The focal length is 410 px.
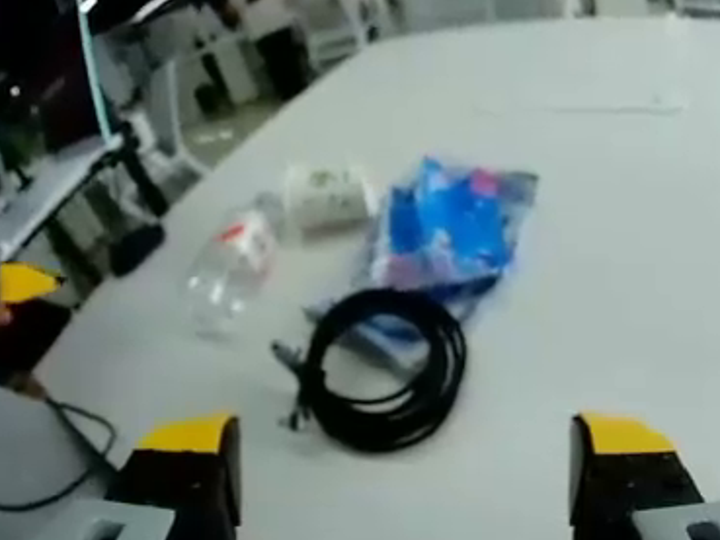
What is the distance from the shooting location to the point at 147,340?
0.390m

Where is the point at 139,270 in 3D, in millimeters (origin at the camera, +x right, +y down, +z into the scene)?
(-302, 5, 509)

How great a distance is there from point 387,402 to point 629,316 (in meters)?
0.173

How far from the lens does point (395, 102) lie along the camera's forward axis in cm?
64.9

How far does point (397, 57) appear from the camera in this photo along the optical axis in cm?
87.9

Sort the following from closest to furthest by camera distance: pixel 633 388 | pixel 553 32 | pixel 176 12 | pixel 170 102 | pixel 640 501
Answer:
pixel 640 501
pixel 633 388
pixel 553 32
pixel 170 102
pixel 176 12

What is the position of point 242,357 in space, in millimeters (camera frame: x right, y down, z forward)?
(-98, 74, 331)

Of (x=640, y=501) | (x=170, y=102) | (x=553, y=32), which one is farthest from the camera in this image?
(x=170, y=102)

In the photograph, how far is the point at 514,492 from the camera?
188 mm

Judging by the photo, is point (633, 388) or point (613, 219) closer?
point (633, 388)

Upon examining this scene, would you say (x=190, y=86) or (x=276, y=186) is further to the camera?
(x=190, y=86)

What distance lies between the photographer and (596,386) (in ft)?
0.698

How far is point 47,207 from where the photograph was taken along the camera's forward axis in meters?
0.436

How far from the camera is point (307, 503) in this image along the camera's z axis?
0.221 metres

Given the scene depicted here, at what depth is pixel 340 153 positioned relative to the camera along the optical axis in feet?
1.838

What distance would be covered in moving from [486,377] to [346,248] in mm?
195

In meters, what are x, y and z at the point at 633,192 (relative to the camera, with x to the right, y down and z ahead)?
(0.250, -0.068, 0.315)

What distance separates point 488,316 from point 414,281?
0.193ft

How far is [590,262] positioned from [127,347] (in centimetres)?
45.0

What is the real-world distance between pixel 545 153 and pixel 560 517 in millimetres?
364

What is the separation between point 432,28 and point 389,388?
113.9 cm

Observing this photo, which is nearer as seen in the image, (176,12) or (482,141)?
(482,141)

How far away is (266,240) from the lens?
16.21 inches
